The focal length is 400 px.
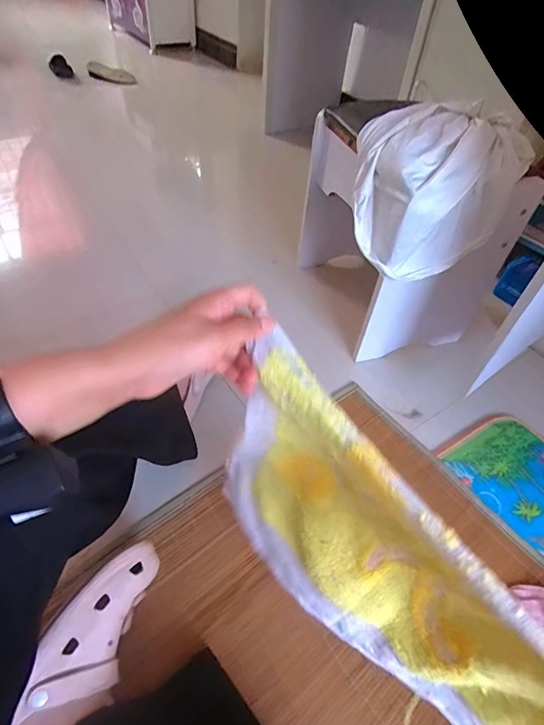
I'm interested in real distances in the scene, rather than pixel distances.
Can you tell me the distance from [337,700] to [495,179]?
72.5cm

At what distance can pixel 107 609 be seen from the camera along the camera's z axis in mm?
461

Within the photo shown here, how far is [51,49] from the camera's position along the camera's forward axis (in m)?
1.736

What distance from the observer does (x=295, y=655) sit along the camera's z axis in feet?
1.656

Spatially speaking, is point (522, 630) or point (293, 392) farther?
point (293, 392)

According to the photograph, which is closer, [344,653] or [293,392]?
[293,392]

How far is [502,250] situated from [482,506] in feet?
1.477

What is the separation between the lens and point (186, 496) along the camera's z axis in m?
0.638

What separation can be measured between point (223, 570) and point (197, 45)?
2.512 m

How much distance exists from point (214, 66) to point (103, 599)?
238.3 centimetres

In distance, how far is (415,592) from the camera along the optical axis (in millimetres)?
394

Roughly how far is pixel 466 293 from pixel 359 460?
2.160ft

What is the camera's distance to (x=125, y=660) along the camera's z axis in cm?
50.1

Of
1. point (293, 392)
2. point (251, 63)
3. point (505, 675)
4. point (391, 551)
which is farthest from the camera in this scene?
point (251, 63)

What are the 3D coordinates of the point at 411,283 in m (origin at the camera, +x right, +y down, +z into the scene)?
(0.242, -0.138, 0.706)

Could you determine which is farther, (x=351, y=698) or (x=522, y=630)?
(x=351, y=698)

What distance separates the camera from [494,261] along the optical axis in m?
0.758

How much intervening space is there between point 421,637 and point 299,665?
0.614 feet

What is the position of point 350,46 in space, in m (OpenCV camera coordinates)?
(0.306, -1.226, 1.579)

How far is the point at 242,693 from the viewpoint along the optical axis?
1.572 feet

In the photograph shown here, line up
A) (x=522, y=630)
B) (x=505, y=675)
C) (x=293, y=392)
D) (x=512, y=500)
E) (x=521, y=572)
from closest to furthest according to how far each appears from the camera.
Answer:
1. (x=522, y=630)
2. (x=293, y=392)
3. (x=505, y=675)
4. (x=521, y=572)
5. (x=512, y=500)

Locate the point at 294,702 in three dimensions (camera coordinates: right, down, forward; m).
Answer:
(0.026, 0.404, 0.478)

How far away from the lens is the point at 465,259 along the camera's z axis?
27.47 inches
